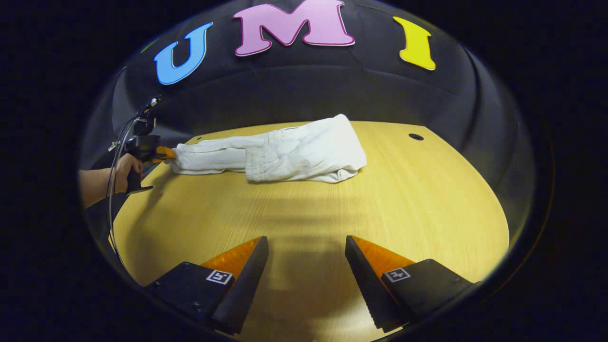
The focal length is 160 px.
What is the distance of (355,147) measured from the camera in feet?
0.955

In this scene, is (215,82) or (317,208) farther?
(215,82)

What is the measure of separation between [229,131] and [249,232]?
533 millimetres

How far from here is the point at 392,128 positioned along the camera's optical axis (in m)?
0.460

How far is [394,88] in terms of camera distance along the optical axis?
0.376 metres

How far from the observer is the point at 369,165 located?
12.20 inches

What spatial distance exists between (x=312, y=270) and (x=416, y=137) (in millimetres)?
528

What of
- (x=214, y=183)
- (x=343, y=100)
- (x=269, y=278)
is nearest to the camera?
(x=269, y=278)

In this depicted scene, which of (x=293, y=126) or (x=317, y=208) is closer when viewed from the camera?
(x=317, y=208)

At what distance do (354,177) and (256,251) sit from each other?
0.755 feet

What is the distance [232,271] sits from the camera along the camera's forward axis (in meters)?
0.077

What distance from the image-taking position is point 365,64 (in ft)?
1.077

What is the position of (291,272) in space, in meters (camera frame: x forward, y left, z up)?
(0.152, 0.017, -0.136)

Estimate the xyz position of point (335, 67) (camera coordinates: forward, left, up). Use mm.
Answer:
(353, -93, 376)

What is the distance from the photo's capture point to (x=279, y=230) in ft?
0.676

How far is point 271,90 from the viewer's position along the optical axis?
432mm

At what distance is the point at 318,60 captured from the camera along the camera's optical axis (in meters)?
0.336

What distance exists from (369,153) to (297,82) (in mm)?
339

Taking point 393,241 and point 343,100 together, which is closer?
point 393,241

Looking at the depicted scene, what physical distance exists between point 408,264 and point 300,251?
0.137 meters

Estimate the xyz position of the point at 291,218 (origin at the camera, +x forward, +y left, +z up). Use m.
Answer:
(0.222, 0.020, -0.075)

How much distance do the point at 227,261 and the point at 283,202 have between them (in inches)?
6.46

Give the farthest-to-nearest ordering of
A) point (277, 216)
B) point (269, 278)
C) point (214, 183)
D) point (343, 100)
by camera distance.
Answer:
point (343, 100)
point (214, 183)
point (277, 216)
point (269, 278)
